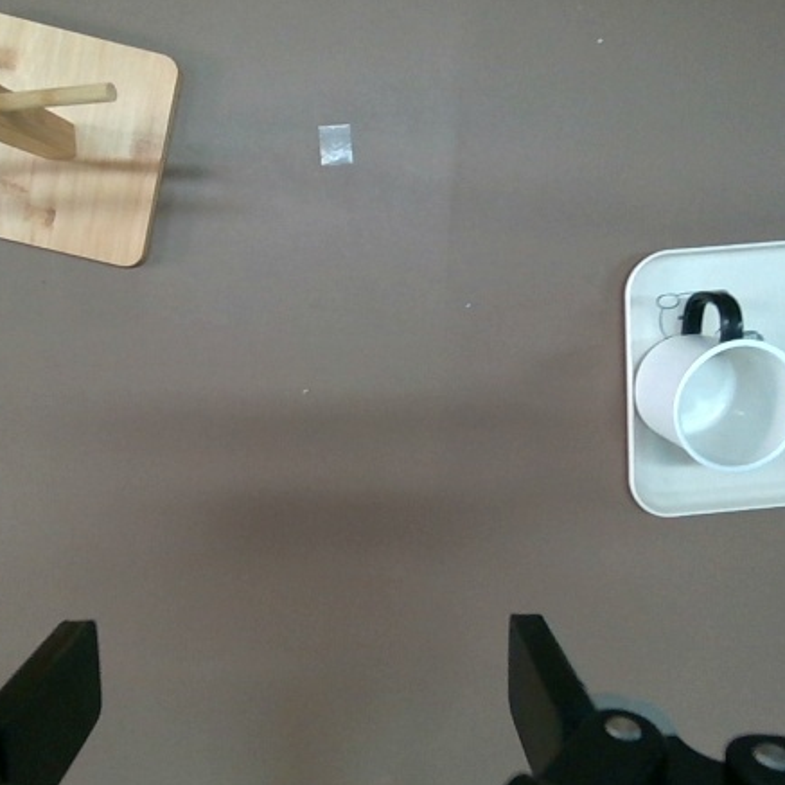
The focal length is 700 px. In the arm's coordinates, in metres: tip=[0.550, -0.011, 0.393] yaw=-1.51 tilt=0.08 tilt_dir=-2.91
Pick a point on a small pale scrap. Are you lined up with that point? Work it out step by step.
Small pale scrap: pixel (336, 151)
Where the gripper would land: (333, 367)
Offset right in the picture: about 0.006 m
Offset up in the picture: about 0.167 m
Picture right, in the arm's axes = (cos(yaw), sin(yaw)) = (cos(-1.51), sin(-1.51)) = (0.061, -0.998)
Picture up, in the arm's axes = (-sin(yaw), cos(yaw)) = (0.998, 0.061)
Move = offset right * picture right + offset up * picture up = 0.006 * (0.061, -0.998) + 0.167 * (0.998, 0.061) = (0.167, 0.004) m
New position = tip + move = (0.550, -0.011) + (0.167, 0.004) = (0.717, -0.007) m
Length of the move = sqrt(0.167^2 + 0.004^2) = 0.167 m
Lined up (within 0.02 m)? 0.167 >= 0.02, so no
